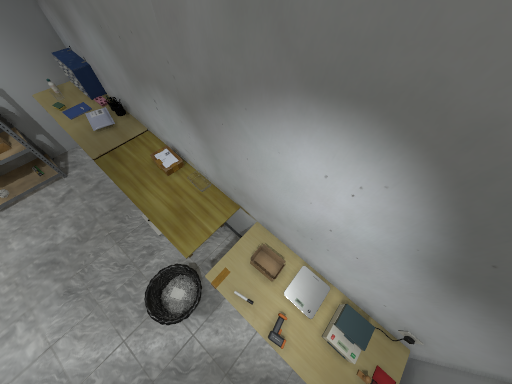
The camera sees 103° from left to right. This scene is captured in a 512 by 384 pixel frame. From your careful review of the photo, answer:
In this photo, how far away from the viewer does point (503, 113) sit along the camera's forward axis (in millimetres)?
369

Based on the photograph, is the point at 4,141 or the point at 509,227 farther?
the point at 4,141

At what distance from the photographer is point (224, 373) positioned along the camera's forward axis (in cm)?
165.3

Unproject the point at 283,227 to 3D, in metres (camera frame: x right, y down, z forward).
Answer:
(0.178, 0.229, 1.317)

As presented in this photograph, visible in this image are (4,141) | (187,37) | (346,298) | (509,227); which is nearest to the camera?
(509,227)

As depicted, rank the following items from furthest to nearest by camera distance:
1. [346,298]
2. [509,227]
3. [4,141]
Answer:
[4,141] > [346,298] > [509,227]

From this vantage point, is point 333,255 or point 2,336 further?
point 2,336

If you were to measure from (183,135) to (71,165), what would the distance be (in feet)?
6.890

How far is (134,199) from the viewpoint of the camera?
61.65 inches

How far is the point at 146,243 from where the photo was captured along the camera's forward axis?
2.135m

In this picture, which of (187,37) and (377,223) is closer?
(377,223)

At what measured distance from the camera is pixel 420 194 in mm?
568

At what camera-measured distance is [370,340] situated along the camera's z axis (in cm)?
121.1

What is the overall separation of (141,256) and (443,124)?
7.851 feet

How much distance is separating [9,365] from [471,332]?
2964 millimetres

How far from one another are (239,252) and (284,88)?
1.095 meters

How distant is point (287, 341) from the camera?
117.8 centimetres

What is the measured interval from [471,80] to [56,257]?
2.983 m

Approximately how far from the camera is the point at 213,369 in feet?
5.448

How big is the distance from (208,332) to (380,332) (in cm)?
134.6

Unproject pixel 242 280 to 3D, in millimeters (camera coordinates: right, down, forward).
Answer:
(-88, 576, 1328)

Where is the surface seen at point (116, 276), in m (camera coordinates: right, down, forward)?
(-1.338, 0.810, 1.956)

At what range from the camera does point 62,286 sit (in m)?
1.881
